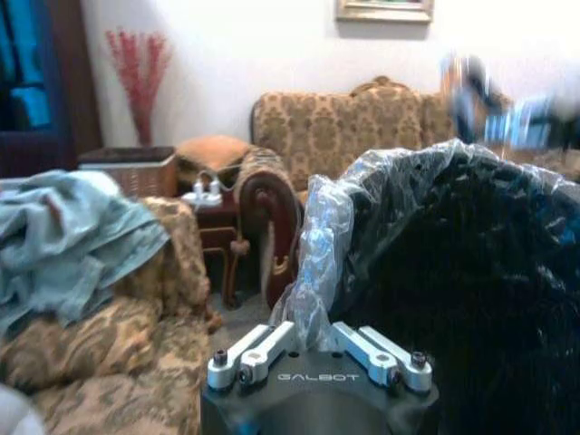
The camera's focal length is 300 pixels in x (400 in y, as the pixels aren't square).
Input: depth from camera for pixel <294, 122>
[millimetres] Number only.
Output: 2114
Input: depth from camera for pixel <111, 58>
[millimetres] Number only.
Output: 2114
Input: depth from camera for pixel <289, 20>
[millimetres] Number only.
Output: 2239
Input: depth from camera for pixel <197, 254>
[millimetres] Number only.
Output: 1067
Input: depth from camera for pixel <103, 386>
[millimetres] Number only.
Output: 708
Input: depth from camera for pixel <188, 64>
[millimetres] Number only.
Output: 2196
